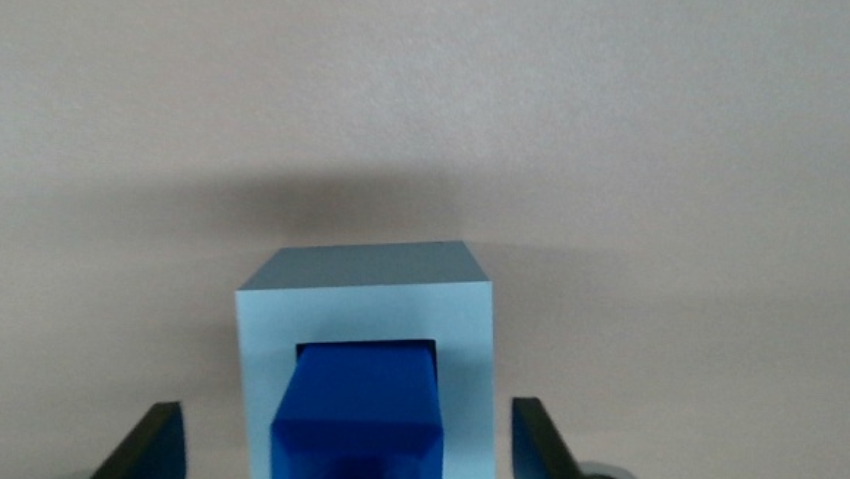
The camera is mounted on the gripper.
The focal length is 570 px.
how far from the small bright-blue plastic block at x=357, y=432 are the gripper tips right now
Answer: 1.2 cm
